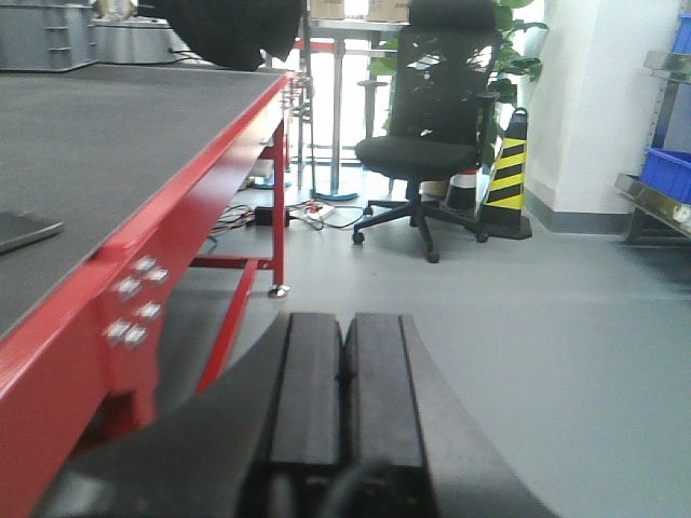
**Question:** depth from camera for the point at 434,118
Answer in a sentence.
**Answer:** The point at 434,118 sits 258.6 cm from the camera.

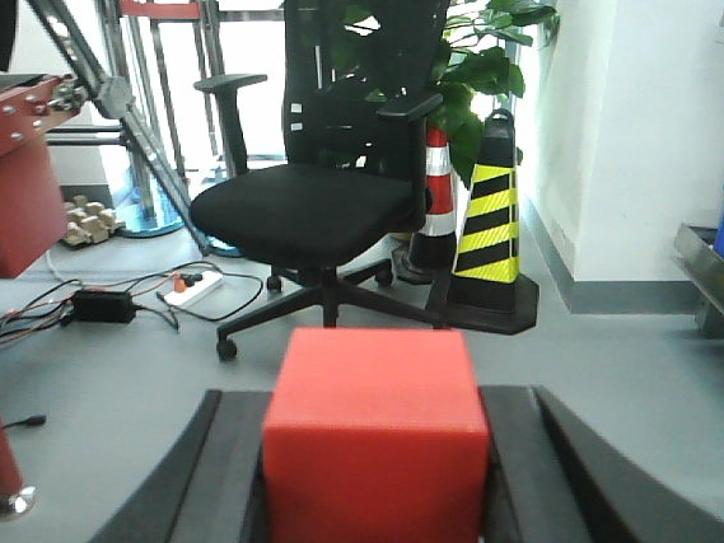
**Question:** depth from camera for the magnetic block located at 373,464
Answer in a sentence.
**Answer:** The magnetic block located at 373,464 sits 8.3 cm from the camera.

